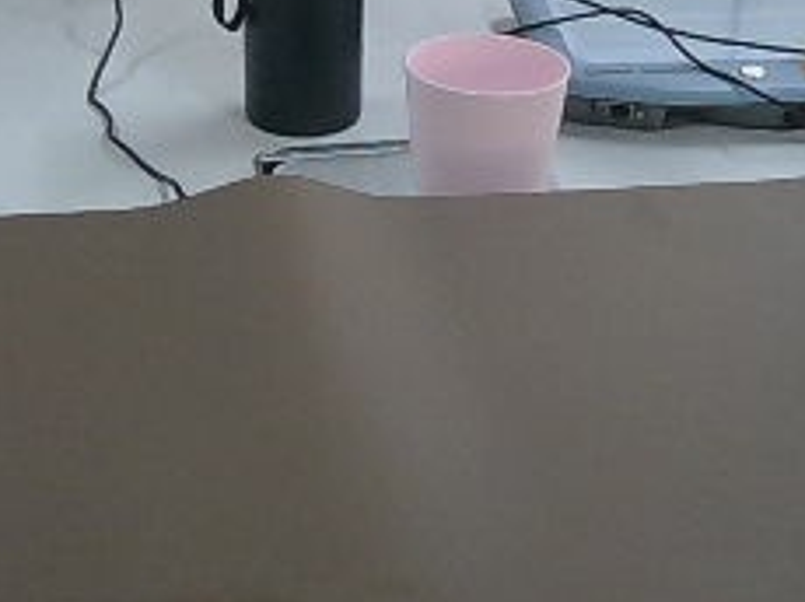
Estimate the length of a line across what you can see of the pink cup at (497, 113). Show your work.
Actual size ≈ 6.8 cm
Opposite edges: (411, 113), (561, 113)
Size in pixels = 561 - 411 = 150 px
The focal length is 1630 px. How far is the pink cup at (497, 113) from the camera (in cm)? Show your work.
Depth = focal length · actual size / size in pixels = 1630 · 6.8 / 150 = 73.9 cm
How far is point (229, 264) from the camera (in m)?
0.599
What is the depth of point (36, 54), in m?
1.070
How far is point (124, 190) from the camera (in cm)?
89.0
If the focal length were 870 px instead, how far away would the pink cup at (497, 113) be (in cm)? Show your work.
Depth = focal length · actual size / size in pixels = 870 · 6.8 / 150 = 39.4 cm
